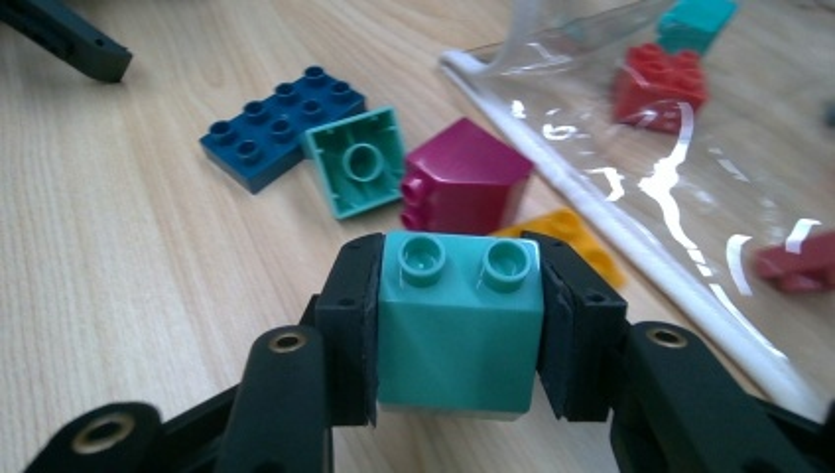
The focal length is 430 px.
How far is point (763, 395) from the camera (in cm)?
12.7
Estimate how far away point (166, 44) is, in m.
0.220
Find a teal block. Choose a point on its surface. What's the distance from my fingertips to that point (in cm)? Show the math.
Where the fingertips would meet: pixel (450, 261), depth ≈ 11.2 cm
Teal block: pixel (459, 310), depth ≈ 8.0 cm
Ahead = object depth - fingertip depth = 8.0 - 11.2 = -3.2 cm
Right of the fingertips ≈ -0.1 cm
Down from the fingertips ≈ 0.7 cm
Straight-line distance = √(ahead² + right² + down²) = √((-3.2)² + (-0.1)² + 0.7²) = 3.3 cm
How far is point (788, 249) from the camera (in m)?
0.137
